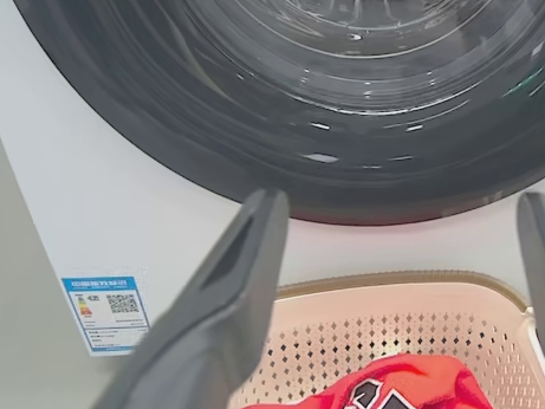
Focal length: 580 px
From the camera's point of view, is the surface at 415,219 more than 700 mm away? Nope.
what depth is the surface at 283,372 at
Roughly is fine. 583 mm.
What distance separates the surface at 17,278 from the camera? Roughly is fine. 815 mm.
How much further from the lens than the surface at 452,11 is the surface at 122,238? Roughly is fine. 128 mm.
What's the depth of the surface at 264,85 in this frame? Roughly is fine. 460 mm.
